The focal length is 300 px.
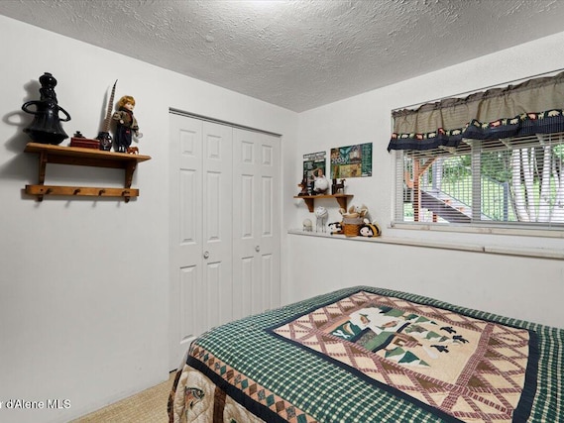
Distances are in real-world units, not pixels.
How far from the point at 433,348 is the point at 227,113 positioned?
7.88ft

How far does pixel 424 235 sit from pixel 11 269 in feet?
9.27

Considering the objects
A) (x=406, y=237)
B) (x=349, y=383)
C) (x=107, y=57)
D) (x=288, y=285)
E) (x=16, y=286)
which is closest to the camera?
(x=349, y=383)

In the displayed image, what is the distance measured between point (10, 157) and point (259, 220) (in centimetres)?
194

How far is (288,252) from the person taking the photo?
338 cm

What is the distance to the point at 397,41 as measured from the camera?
1.95m

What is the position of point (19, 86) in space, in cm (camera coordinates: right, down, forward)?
(-152, -72, 177)

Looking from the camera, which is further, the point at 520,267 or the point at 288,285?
the point at 288,285

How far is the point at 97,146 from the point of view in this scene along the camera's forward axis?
1930 millimetres

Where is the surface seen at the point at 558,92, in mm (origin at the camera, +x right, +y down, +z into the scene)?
(1717, -738, 1855)

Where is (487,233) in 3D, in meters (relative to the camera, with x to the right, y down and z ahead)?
(1.47, 0.16, 2.15)

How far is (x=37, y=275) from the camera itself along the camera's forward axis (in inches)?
71.9

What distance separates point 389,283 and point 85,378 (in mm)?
2294

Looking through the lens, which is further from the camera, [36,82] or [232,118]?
[232,118]

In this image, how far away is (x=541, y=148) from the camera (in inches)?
78.3

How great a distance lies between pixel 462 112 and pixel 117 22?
7.81 feet

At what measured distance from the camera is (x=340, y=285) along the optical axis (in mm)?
2900

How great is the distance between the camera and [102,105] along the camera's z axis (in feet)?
6.76

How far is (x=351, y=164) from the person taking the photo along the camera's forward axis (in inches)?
117

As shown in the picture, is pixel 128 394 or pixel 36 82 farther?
pixel 128 394

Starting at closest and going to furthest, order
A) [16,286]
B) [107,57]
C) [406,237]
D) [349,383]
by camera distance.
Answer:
[349,383] → [16,286] → [107,57] → [406,237]

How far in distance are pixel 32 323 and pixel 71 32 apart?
178 cm

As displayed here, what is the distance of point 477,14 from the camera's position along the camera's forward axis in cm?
168
